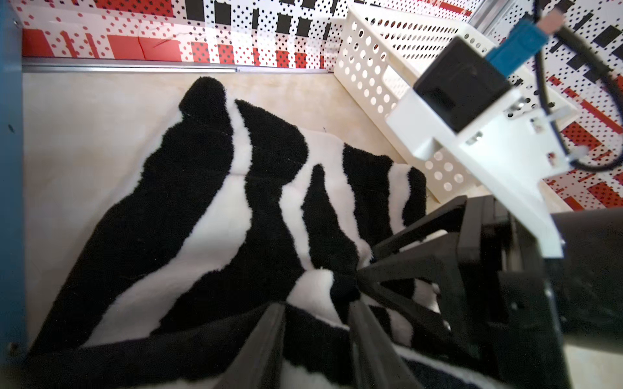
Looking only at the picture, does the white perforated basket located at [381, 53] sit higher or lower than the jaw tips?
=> Higher.
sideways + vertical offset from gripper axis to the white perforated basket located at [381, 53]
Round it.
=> 0.08 m right, then 0.11 m up.
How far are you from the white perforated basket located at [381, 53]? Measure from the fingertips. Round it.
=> About 0.26 m.
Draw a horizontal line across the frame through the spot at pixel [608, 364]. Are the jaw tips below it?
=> No.
